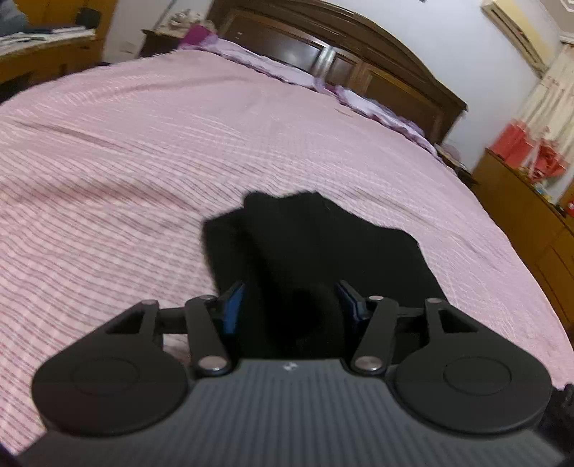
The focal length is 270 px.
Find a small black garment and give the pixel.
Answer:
[316,244]

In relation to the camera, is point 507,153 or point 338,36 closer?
point 338,36

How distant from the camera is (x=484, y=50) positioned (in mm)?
1528

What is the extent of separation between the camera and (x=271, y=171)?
351 millimetres

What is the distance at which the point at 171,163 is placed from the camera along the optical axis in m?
0.279

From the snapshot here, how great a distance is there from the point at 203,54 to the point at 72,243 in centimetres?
115.6

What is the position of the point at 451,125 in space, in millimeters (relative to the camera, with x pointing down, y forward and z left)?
(-872, 1937, -1401)

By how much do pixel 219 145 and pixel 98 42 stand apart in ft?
7.525

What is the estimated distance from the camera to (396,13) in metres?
1.470

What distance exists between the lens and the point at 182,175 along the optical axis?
27.1 centimetres

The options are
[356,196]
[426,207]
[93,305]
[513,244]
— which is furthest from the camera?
[513,244]

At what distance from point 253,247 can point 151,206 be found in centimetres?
10.9

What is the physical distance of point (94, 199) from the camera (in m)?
0.201

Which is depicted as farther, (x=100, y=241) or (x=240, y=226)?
(x=240, y=226)

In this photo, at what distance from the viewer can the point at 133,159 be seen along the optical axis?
252 millimetres

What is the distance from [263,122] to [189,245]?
0.413 meters

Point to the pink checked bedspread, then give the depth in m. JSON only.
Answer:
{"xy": [144, 144], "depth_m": 0.287}

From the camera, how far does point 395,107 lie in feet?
5.941

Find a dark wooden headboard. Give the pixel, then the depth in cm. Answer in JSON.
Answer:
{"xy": [359, 54], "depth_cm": 165.3}

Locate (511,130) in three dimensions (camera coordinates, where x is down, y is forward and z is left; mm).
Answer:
(-915, 1821, -2126)
